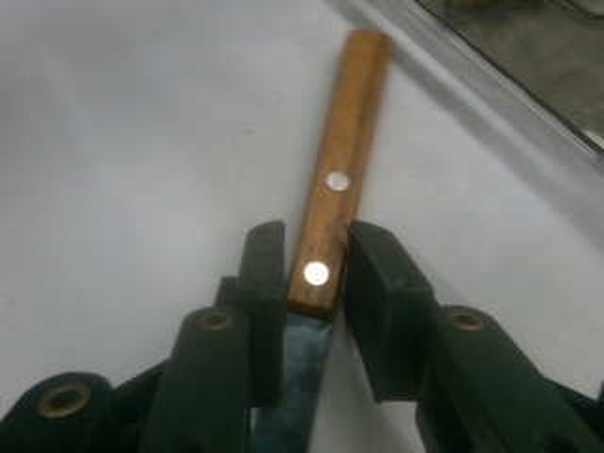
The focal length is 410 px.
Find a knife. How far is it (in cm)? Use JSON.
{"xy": [284, 421], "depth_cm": 7.9}
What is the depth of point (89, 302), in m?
0.111
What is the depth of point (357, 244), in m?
0.085
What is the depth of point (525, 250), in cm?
11.4
